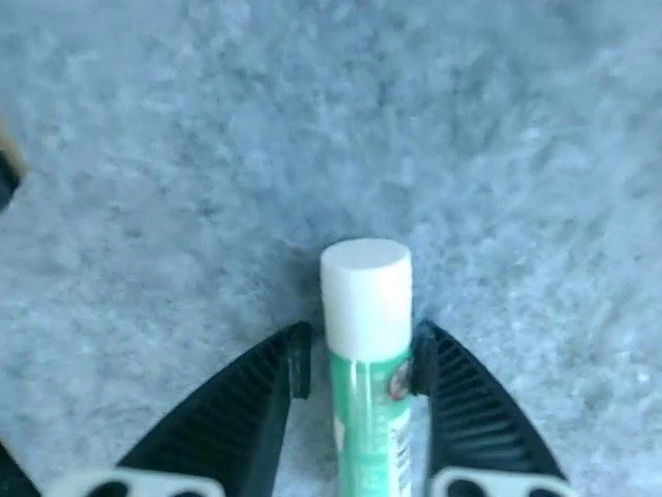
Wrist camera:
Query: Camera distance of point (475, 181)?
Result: The depth of point (475, 181) is 113 millimeters.
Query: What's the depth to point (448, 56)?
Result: Point (448, 56) is at a depth of 102 millimeters.
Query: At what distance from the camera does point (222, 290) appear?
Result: Point (222, 290) appears at a camera distance of 126 millimeters.
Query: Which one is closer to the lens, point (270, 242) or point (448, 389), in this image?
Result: In the depth comparison of point (270, 242) and point (448, 389), the closer one is point (448, 389).
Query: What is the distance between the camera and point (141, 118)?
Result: Along the camera's viewing axis, point (141, 118) is 108 millimeters out.
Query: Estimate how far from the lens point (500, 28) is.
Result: The estimated depth of point (500, 28) from the camera is 100 millimeters.
